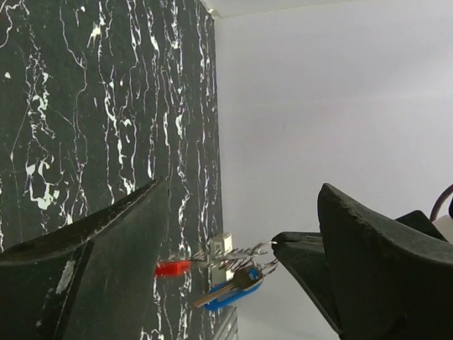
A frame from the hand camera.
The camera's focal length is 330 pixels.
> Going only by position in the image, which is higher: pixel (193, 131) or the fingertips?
pixel (193, 131)
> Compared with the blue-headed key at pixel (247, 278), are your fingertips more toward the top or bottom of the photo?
top
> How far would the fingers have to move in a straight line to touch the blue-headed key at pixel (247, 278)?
0.103 meters
